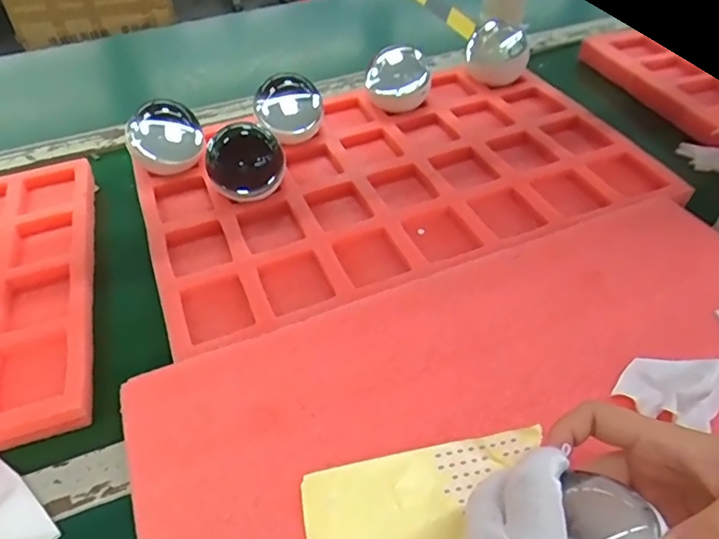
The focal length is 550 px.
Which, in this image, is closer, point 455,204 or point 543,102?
point 455,204

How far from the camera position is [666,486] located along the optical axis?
11.15 inches

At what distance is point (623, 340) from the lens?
0.40 metres

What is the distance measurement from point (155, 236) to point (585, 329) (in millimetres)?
381

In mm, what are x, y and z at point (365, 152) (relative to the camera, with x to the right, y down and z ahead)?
(7, -133, 618)

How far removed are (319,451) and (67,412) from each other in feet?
0.62

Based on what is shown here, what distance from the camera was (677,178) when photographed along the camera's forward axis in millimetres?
523

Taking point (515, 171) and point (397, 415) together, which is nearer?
point (397, 415)

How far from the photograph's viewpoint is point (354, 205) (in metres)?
0.55

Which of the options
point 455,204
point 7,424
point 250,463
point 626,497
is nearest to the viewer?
point 626,497

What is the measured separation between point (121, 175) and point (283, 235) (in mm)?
250

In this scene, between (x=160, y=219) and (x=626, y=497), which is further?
(x=160, y=219)

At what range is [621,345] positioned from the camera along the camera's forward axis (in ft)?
1.29

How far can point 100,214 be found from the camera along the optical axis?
619mm

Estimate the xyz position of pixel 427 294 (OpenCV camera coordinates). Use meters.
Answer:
(0.054, 0.020, 0.433)

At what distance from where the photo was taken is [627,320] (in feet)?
1.36

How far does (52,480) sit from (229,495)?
136 mm

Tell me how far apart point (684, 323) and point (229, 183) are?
40.6 cm

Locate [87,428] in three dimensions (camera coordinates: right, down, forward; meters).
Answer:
(-0.201, 0.117, 0.403)

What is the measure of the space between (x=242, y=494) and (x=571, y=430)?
194mm

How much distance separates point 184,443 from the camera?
13.90 inches

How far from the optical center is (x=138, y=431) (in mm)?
358

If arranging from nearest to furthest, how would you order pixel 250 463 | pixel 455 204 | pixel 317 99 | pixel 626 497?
pixel 626 497, pixel 250 463, pixel 455 204, pixel 317 99
